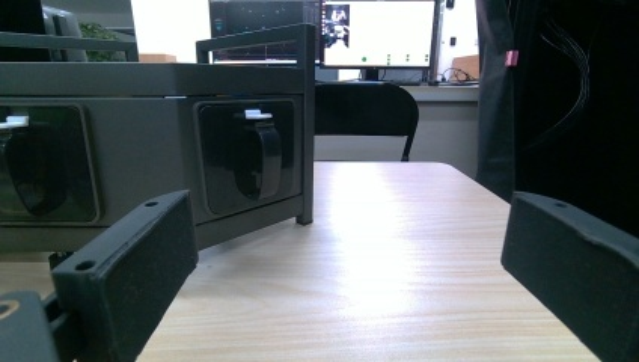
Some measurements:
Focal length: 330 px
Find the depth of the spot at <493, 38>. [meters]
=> 1.247 meters.
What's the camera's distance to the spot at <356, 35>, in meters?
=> 1.783 meters.
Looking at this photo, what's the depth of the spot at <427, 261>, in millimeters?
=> 211 millimeters.
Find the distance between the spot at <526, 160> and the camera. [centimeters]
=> 128.4 centimeters.
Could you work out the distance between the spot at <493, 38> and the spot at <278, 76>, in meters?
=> 1.333 meters.
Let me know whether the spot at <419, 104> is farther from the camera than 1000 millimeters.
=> Yes.
